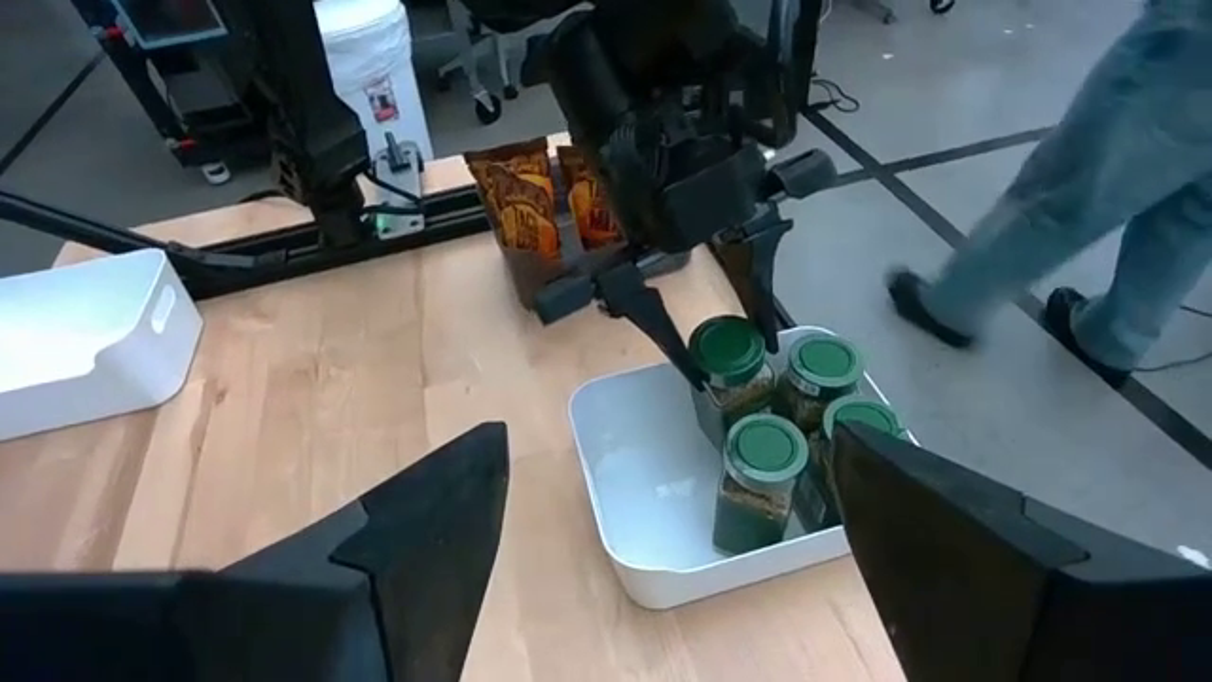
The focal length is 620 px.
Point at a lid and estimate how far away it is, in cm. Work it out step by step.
Position in the image: (726, 340)
Endpoints: (708, 318), (749, 380)
Apparent span = sqrt((749 - 708)^2 + (380 - 318)^2) = 74 px
Real span ≈ 4.6 cm
Depth = focal length * real span / apparent span = 620 * 4.6 / 74 = 38.5 cm
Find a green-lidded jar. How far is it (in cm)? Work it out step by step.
Position in the image: (767, 444)
Endpoints: (721, 480), (792, 491)
Apparent span = sqrt((792 - 721)^2 + (491 - 480)^2) = 72 px
Real span ≈ 4.0 cm
Depth = focal length * real span / apparent span = 620 * 4.0 / 72 = 34.4 cm
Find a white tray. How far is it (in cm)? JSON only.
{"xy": [99, 315], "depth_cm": 59.1}
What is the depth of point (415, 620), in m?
0.067
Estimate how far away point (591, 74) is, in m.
0.311
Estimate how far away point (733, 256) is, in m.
0.355
